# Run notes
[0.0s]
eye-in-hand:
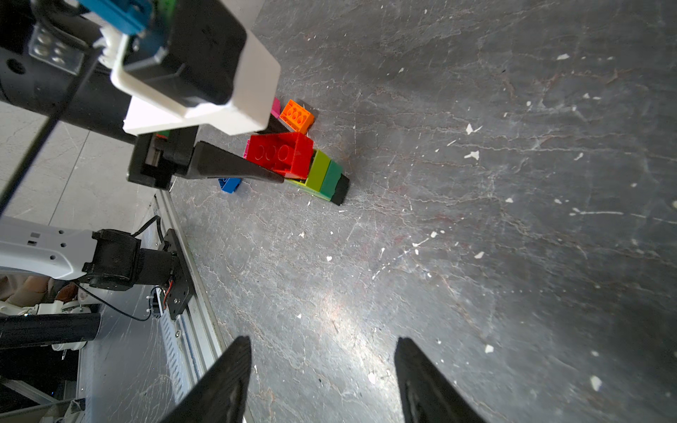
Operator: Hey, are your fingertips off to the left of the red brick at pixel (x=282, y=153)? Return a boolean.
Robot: False
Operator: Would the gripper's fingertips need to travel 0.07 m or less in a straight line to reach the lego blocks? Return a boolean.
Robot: False
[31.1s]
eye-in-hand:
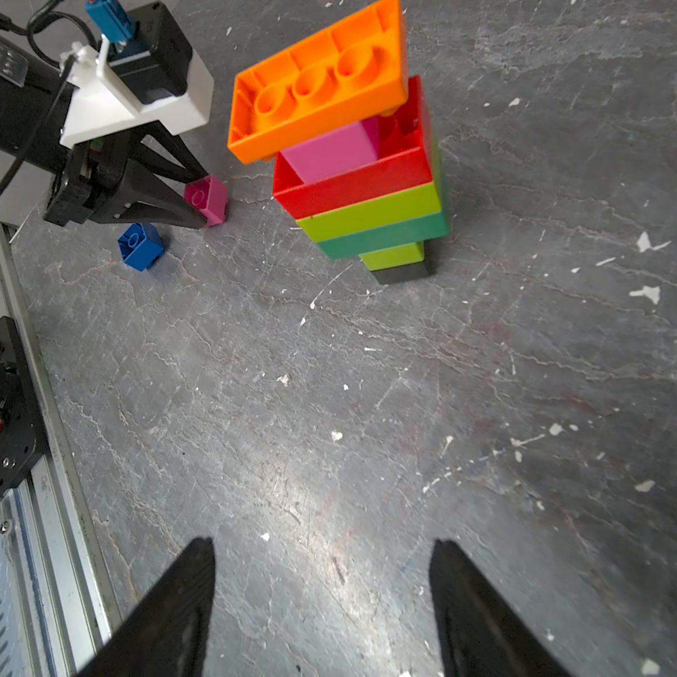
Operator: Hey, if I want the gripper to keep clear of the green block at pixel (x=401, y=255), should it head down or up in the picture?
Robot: Down.
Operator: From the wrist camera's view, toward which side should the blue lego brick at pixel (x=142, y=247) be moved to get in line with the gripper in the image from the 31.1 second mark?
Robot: Right.
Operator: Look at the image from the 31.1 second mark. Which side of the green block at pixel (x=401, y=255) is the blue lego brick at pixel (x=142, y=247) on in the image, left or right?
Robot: Left.
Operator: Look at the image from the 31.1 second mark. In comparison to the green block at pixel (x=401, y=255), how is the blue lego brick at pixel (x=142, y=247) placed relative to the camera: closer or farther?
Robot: Farther.
